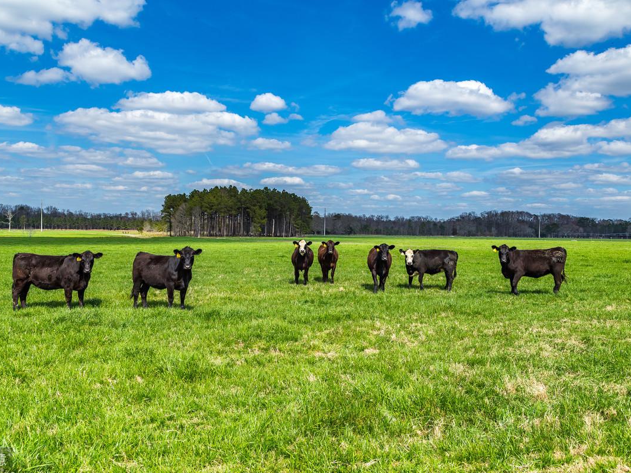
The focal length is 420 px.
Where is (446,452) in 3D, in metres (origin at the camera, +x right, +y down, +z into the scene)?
(1.32, 2.19, 4.29)

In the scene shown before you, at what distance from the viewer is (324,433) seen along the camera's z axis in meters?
4.62

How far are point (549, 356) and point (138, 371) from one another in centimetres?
689

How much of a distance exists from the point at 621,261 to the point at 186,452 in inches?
1350

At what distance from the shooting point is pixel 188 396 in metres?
5.50

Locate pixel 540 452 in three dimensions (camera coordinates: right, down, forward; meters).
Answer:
(2.27, 2.18, 4.33)

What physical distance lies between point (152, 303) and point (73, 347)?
5.15 meters

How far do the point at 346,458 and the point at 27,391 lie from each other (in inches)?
170

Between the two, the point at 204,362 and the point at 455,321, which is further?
the point at 455,321

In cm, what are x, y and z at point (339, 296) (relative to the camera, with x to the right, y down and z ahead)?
(82, 205, 1431)

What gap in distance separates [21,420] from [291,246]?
154 ft

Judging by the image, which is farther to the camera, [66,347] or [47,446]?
[66,347]

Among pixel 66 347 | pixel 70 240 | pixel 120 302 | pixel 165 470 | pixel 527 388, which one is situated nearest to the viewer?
pixel 165 470

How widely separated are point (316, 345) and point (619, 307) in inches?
382

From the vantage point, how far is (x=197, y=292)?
15053mm

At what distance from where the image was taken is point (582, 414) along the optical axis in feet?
16.7

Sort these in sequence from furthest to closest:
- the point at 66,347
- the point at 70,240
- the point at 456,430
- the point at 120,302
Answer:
the point at 70,240, the point at 120,302, the point at 66,347, the point at 456,430

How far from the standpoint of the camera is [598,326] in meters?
9.90

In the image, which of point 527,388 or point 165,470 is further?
point 527,388

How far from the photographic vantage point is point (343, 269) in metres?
23.4

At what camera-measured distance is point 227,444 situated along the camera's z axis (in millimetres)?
4340

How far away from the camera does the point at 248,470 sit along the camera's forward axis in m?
3.97

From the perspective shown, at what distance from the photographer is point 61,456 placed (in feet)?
13.1
